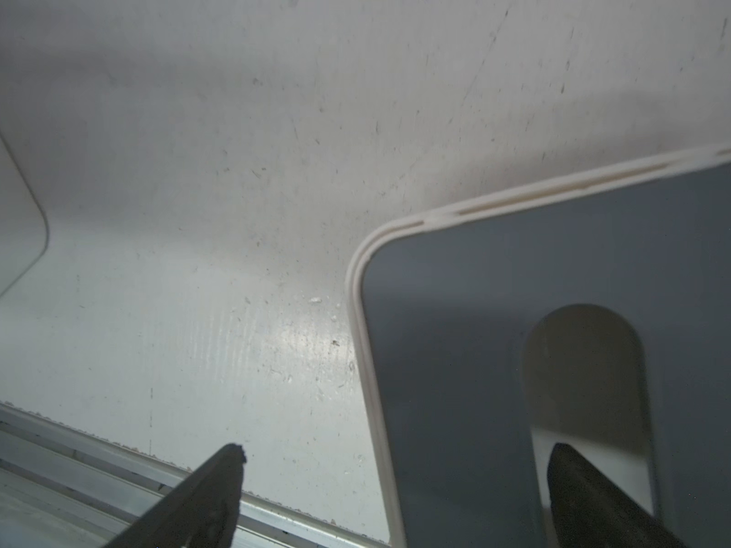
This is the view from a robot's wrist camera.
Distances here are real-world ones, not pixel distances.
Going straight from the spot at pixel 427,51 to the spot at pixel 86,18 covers 19.2 cm.
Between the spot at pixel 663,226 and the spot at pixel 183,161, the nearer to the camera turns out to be the spot at pixel 663,226.
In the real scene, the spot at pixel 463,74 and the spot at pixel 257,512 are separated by 23.8 cm, point to point.
